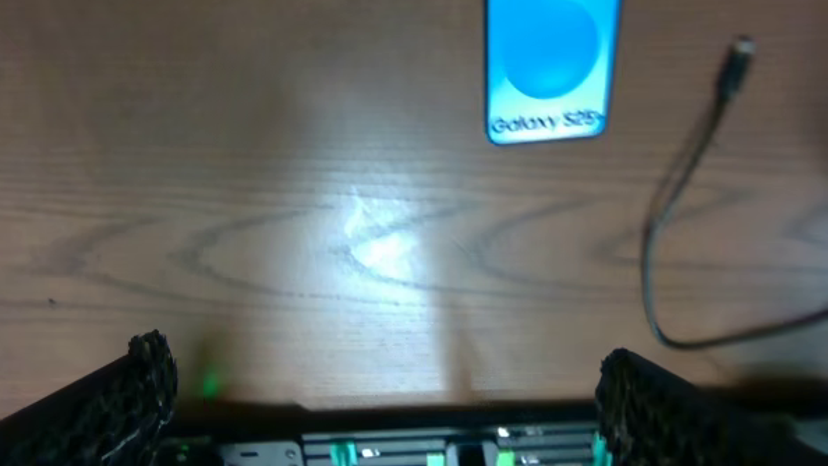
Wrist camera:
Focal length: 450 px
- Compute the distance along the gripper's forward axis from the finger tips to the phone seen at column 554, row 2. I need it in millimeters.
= 205
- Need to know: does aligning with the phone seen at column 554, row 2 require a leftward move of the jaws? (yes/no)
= no
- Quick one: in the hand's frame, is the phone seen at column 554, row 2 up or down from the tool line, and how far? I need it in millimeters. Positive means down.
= -69
